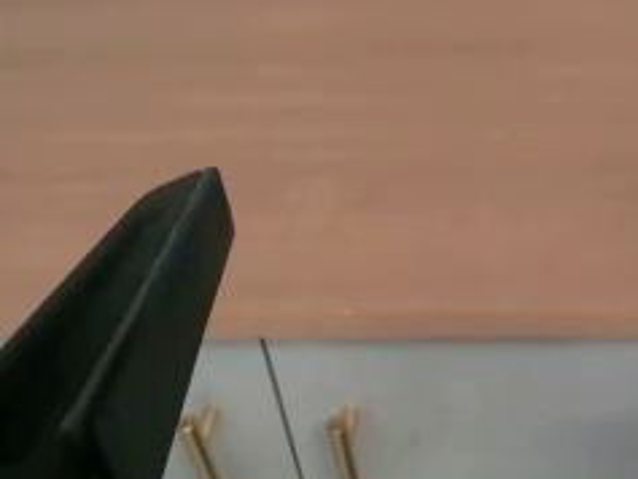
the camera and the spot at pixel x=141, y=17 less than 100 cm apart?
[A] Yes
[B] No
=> A
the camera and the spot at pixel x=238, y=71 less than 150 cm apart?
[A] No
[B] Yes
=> B
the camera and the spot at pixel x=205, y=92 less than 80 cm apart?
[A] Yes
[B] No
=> A
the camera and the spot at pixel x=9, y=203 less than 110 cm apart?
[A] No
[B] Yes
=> B
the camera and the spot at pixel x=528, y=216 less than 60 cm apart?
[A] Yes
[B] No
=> A
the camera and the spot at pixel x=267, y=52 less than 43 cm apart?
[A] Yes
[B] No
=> B
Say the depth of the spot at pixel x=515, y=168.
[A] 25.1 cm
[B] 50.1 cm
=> B
